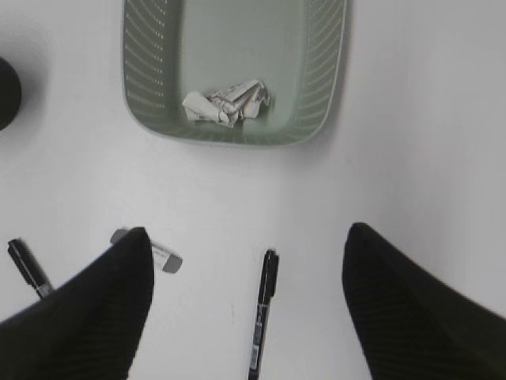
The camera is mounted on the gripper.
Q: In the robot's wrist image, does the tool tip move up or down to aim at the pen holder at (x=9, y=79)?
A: Up.
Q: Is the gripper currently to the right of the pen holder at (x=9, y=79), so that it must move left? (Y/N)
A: Y.
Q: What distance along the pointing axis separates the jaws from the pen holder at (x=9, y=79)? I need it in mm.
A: About 241 mm.
